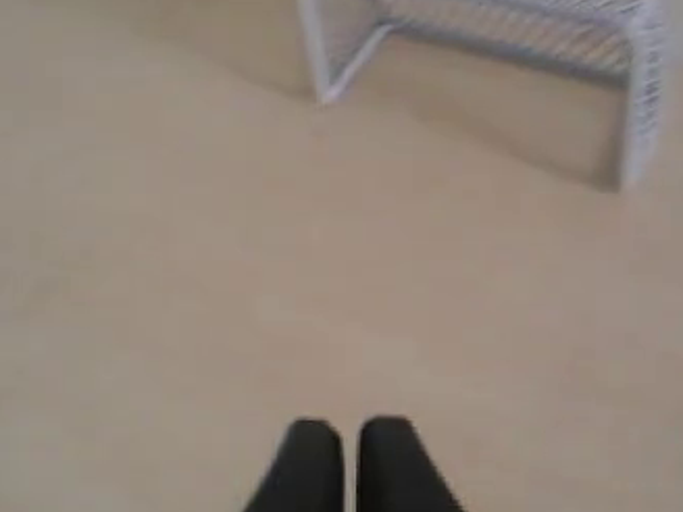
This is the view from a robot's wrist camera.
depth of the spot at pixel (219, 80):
0.695 metres
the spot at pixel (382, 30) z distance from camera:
0.702 metres
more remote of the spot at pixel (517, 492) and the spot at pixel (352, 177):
The spot at pixel (352, 177)
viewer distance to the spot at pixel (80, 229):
0.619 metres
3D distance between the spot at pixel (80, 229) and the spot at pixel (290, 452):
0.538 metres
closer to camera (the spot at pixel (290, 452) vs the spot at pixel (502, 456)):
The spot at pixel (290, 452)
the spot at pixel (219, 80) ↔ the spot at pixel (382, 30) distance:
0.117 metres
